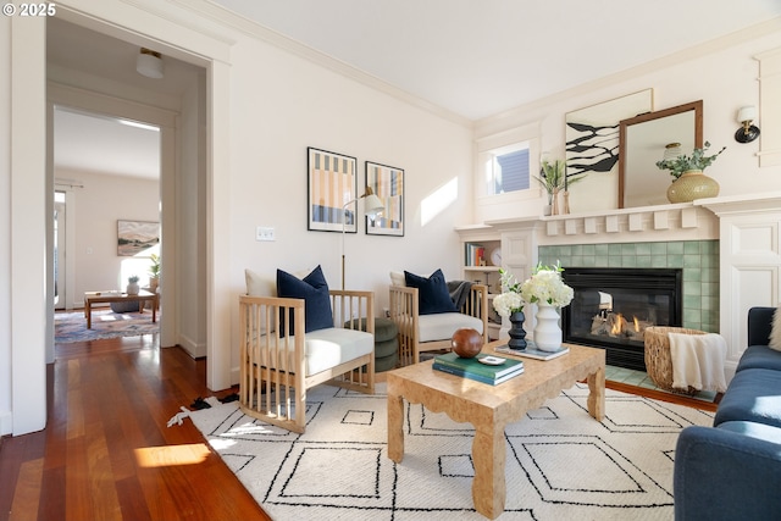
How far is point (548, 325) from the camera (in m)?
1.939
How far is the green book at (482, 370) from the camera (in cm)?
159.8
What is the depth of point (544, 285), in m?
1.921
